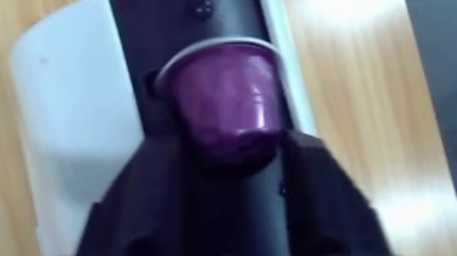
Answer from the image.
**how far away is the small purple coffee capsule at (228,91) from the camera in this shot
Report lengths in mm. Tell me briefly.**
The range from the camera to the small purple coffee capsule at (228,91) is 115 millimeters.

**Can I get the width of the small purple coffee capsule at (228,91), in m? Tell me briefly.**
The width of the small purple coffee capsule at (228,91) is 0.029 meters.

